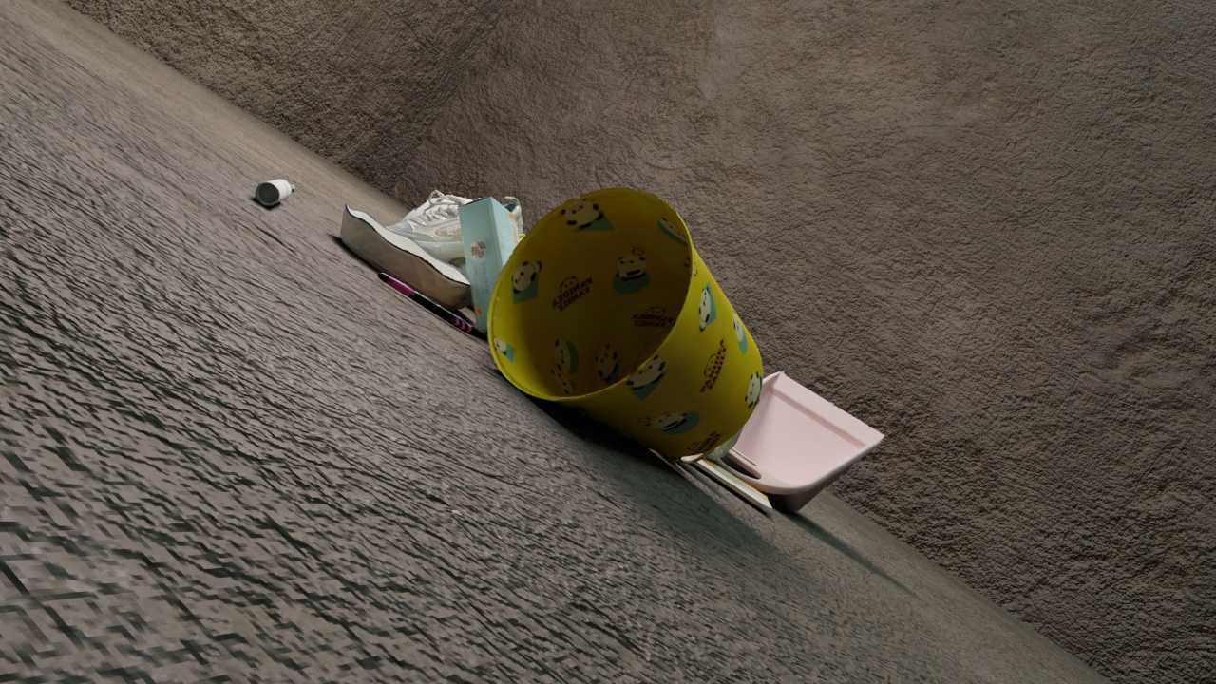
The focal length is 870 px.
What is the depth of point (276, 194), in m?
1.045
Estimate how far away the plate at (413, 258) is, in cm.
113.0
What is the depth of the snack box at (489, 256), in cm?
110.6
